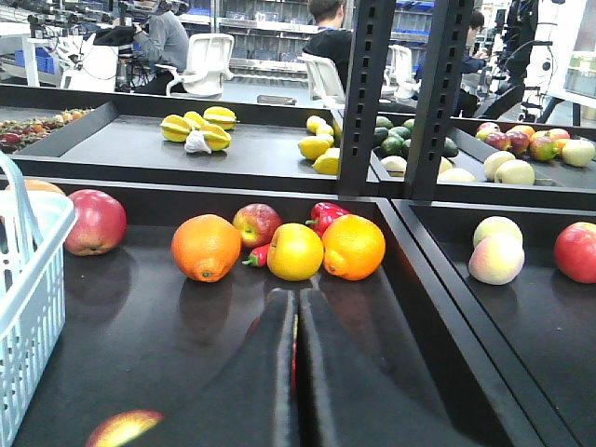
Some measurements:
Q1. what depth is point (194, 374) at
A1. about 49.1 cm

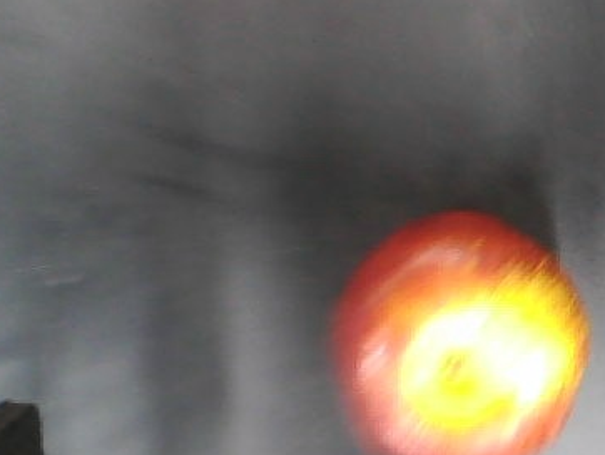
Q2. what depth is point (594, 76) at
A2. about 27.6 cm

